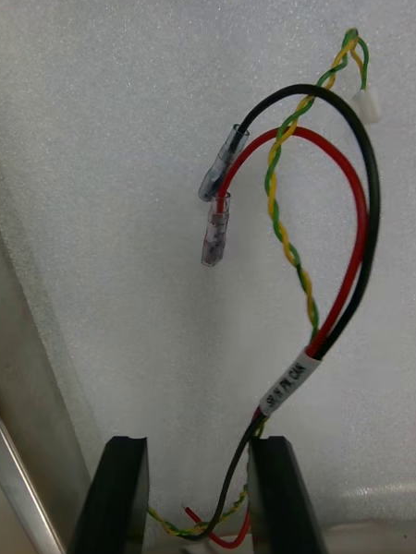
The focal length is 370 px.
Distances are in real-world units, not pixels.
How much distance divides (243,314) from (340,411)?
5.2 cm

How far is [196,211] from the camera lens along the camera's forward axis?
11.2 cm

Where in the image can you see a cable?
(287, 386)

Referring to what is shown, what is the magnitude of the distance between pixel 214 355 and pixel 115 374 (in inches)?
1.49

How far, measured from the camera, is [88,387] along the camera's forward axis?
0.448 ft

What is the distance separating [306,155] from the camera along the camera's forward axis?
10.5cm

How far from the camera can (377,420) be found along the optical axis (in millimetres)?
134

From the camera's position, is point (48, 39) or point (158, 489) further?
point (158, 489)

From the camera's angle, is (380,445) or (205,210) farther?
(380,445)

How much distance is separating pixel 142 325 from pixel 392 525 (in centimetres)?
12.4

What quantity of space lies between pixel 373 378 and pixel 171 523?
106mm

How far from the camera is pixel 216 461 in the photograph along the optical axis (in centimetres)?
14.4

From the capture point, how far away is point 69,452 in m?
0.139

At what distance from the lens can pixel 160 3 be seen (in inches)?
3.68

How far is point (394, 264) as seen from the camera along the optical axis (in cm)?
11.4

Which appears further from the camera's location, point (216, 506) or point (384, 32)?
point (216, 506)

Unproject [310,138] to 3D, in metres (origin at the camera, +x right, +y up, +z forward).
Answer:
(0.028, 0.038, 0.100)

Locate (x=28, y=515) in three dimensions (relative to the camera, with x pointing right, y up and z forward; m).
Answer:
(-0.061, -0.081, 0.122)
